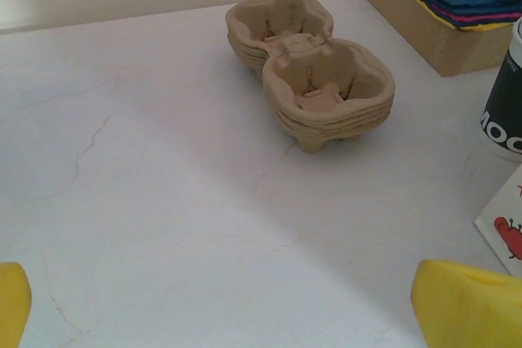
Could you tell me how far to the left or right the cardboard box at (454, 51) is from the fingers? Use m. Around 0.252 m right.
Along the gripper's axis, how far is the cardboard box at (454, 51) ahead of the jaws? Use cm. Still 33.7 cm.
